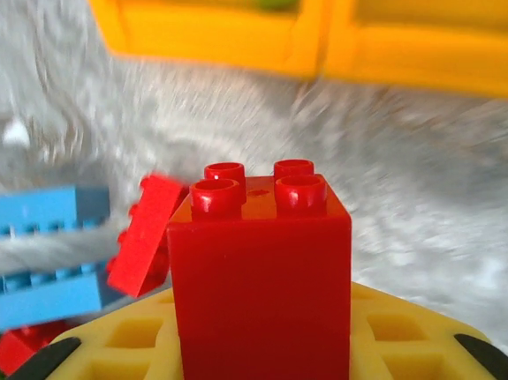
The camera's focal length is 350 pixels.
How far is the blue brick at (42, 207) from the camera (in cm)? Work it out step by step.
Physical size ≈ 2.5 cm
Opposite edges: (40, 189), (46, 233)
Apparent size = √((46 - 40)² + (233 - 189)²) = 44 px
Depth = focal length · physical size / apparent size = 350 · 2.5 / 44 = 19.9 cm
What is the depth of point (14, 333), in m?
0.186
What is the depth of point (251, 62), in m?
0.180
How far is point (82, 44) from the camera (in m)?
0.231
